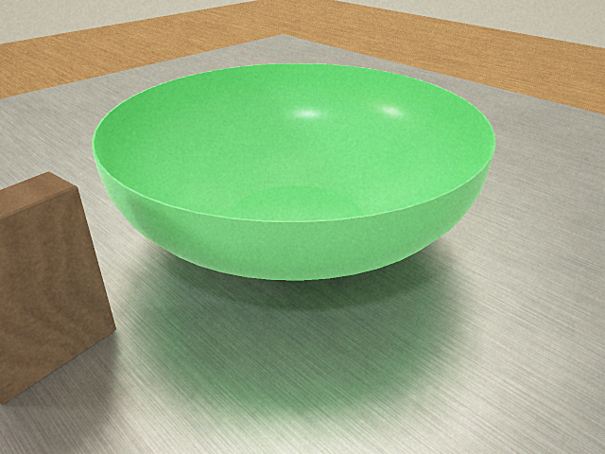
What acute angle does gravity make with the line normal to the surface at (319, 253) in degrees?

81

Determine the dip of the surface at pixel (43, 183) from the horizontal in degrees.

0

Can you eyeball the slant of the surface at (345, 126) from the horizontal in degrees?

43

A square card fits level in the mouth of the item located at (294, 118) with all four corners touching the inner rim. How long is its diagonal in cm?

24.5

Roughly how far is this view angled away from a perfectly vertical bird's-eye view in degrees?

57

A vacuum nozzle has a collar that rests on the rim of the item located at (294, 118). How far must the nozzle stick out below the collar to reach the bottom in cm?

7.7

